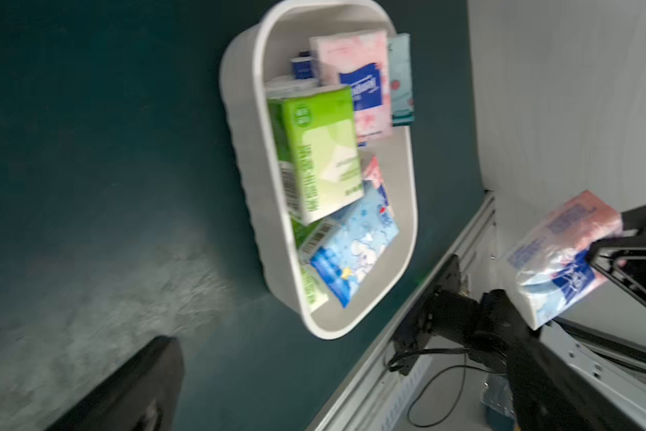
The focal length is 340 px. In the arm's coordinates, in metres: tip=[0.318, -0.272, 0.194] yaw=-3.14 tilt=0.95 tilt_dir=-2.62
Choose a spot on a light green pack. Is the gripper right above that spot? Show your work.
Light green pack: pixel (312, 120)
Where the gripper would land: (123, 244)
Gap right in the picture: about 0.074 m
Gap up in the picture: about 0.070 m
Picture right, in the arm's axes = (cos(yaw), sin(yaw)) = (cos(-3.14), sin(-3.14)) = (-1.000, -0.002)
Picture up, in the arm's axes = (-sin(yaw), cos(yaw)) = (0.002, -1.000)
Move = gap right * picture right + gap up * picture up = 0.074 * (-1.000, -0.002) + 0.070 * (0.002, -1.000) = (-0.074, -0.070) m
New position = tip + move = (0.318, -0.272) + (-0.074, -0.070) = (0.244, -0.342) m
Length of the move = sqrt((-0.074)^2 + (-0.070)^2) = 0.102 m
Lined up (within 0.02 m)? 0.102 >= 0.02, so no
